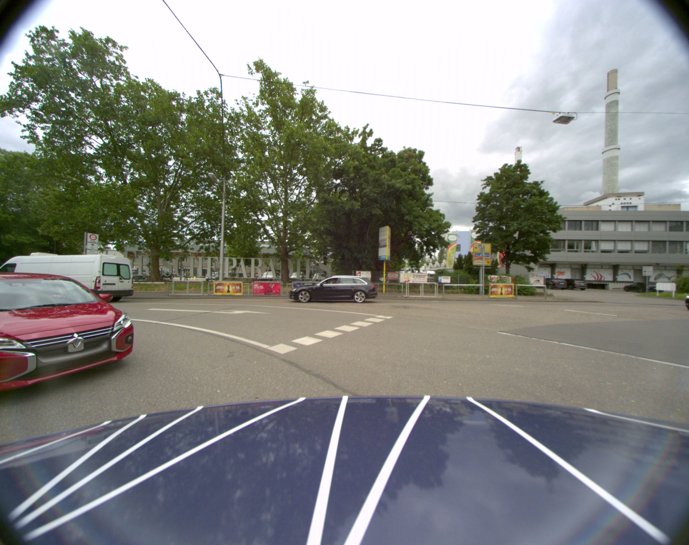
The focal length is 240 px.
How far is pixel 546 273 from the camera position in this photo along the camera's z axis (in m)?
41.6

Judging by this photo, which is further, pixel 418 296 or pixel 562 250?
pixel 562 250

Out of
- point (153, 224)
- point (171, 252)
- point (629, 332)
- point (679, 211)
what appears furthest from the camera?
point (679, 211)

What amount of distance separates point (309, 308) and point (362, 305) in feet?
9.01

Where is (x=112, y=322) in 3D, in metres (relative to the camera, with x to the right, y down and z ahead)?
(-3.74, 0.76, 3.89)

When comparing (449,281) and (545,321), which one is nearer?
(545,321)

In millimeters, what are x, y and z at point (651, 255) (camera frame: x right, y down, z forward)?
(47859, -3147, 37919)

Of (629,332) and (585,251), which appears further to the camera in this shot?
(585,251)

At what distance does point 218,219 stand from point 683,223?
6732cm

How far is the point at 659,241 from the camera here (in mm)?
38240

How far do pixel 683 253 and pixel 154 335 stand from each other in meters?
65.9

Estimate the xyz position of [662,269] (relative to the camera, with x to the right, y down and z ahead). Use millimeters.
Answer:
(52994, -987, 40520)

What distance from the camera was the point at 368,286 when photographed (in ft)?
41.4

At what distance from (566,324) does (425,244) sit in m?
14.8

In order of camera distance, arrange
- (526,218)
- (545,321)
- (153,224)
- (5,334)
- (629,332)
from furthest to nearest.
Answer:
(153,224) → (526,218) → (545,321) → (629,332) → (5,334)

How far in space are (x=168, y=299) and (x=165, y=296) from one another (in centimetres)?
178

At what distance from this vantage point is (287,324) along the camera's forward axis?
750cm

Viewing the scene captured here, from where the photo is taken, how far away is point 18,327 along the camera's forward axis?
124 inches

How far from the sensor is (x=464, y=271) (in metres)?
20.8

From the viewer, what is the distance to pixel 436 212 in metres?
20.7

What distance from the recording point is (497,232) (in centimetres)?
2079

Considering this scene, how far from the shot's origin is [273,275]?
24019mm

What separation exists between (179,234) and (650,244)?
212 feet
